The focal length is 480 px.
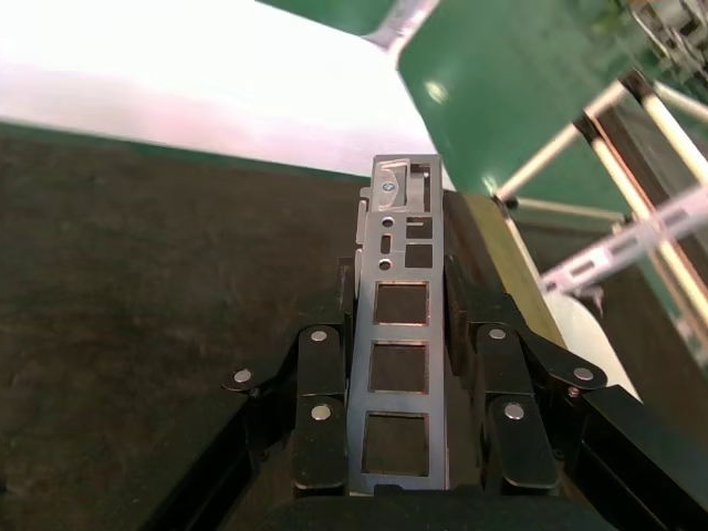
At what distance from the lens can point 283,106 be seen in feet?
1.79

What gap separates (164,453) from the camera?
87 mm

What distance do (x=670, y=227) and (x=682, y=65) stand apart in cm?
630.0

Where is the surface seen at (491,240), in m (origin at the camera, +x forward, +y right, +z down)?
(0.382, 0.110, -0.020)

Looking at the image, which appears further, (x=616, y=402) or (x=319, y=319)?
(x=319, y=319)

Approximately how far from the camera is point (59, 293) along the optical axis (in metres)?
0.22

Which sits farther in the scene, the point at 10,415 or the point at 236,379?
the point at 10,415

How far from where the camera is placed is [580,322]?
0.46 metres

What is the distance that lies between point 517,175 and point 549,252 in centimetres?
29.8

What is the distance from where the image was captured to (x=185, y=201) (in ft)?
0.90

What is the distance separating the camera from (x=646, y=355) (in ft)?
3.90

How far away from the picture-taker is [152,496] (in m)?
0.08

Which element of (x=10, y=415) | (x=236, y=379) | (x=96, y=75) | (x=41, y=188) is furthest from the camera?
(x=96, y=75)

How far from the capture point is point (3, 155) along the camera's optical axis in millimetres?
236

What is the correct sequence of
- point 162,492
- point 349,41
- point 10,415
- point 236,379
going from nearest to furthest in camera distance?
point 162,492 → point 236,379 → point 10,415 → point 349,41

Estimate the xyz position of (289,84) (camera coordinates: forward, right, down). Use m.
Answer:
(0.569, -0.075, -0.212)

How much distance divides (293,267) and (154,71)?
11.72 inches

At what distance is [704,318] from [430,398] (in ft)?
2.68

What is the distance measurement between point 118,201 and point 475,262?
0.24 m

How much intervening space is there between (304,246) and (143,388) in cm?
12.6

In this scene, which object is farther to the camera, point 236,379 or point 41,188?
point 41,188

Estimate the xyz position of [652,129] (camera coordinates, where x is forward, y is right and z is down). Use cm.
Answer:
(87.1, 55.3, -25.2)

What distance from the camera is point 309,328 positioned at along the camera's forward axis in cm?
12.5
